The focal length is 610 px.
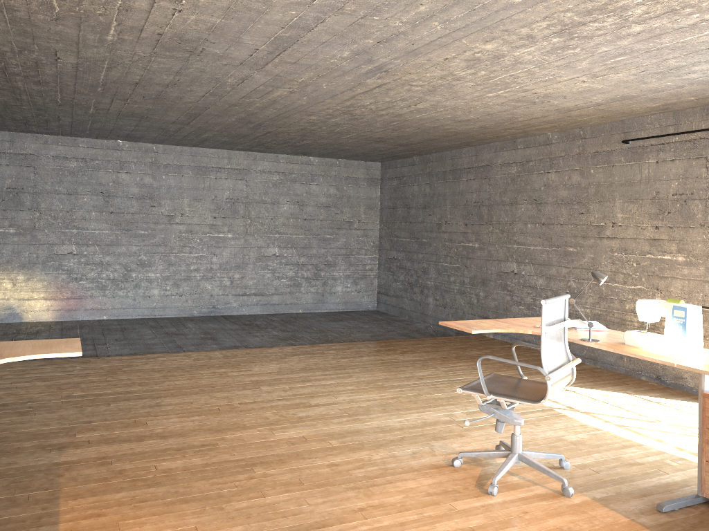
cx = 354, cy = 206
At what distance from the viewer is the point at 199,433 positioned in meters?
3.94

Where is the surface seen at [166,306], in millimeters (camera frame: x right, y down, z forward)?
(-2825, 1511, 9184)

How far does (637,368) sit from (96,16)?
547 centimetres

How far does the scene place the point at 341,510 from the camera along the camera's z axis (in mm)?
2922

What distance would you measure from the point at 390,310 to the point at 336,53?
679 centimetres

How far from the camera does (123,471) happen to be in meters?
3.29

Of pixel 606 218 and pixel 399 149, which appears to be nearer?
pixel 606 218

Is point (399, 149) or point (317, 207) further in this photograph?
point (317, 207)

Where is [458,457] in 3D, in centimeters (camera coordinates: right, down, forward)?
(60, 145, 351)

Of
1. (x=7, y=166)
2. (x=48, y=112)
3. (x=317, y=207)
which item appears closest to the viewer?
(x=48, y=112)

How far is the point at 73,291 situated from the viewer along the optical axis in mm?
8638

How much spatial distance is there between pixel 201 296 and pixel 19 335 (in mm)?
2629

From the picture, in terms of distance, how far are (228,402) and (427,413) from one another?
1501mm

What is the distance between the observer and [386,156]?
9.85 metres

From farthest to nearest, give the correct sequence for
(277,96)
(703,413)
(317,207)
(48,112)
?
(317,207), (48,112), (277,96), (703,413)

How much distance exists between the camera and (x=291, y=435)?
3.95m

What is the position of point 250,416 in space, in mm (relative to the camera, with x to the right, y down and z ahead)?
(-735, 1485, 4309)

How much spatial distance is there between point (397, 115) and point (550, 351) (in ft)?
11.4

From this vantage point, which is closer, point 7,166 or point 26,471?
point 26,471

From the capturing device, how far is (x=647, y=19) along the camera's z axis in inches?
128

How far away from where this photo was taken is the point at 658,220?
224 inches

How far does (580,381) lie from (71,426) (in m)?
4.27

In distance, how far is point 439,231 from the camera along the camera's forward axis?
355 inches
